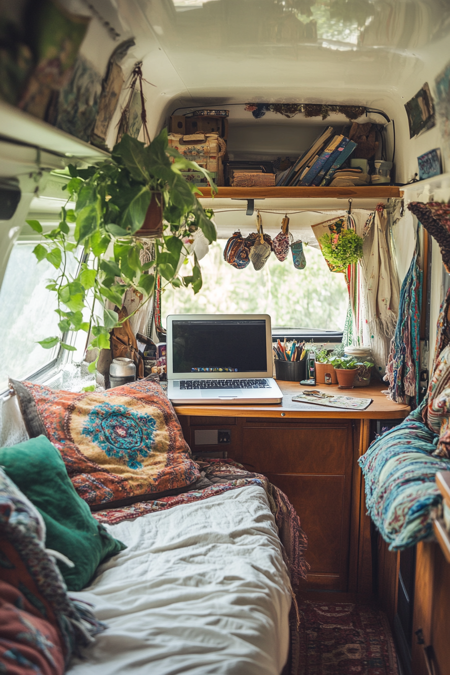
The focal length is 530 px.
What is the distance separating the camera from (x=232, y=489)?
2.00m

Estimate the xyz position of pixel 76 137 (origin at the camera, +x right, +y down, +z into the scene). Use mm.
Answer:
(-442, -592, 1565)

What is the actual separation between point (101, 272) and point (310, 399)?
42.9 inches

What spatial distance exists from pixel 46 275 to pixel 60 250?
583 mm

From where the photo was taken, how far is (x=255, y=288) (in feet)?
11.4

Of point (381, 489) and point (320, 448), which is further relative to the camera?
point (320, 448)

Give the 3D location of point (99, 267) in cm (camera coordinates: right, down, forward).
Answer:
(-42, -23, 174)

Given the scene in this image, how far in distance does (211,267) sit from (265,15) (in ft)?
6.06

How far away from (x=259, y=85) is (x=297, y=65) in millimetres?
308

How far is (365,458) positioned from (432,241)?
3.14ft

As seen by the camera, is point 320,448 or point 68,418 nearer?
point 68,418

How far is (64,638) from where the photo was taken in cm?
115

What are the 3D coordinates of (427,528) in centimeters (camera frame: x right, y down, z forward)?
(54, 51, 141)

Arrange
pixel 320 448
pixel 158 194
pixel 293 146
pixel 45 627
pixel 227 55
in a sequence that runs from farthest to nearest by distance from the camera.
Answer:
pixel 293 146 → pixel 320 448 → pixel 227 55 → pixel 158 194 → pixel 45 627

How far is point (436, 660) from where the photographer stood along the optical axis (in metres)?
1.53

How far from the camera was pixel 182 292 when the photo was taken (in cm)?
366

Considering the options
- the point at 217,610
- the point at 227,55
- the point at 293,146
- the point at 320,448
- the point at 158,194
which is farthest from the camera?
the point at 293,146

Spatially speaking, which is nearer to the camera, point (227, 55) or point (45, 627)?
point (45, 627)

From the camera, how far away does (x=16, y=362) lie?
2229 millimetres

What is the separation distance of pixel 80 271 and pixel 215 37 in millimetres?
1227

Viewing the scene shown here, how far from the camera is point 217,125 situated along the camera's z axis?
2703 millimetres

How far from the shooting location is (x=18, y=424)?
5.91ft

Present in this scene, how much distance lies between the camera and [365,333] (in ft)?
9.15
